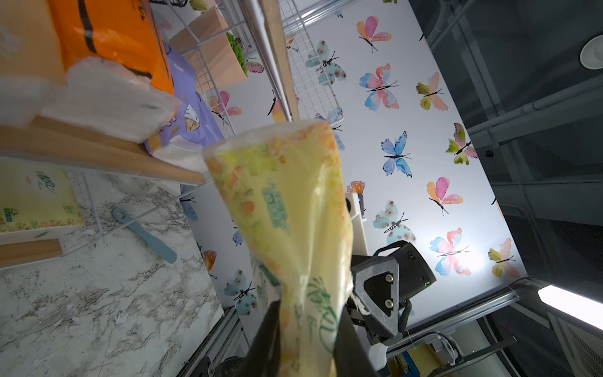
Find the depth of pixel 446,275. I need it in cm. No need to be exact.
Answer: around 69cm
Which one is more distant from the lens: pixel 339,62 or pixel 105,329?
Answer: pixel 339,62
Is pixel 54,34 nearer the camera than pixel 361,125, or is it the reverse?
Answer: pixel 54,34
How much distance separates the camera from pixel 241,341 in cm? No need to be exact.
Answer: around 70cm
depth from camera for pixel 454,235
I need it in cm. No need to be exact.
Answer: around 69cm
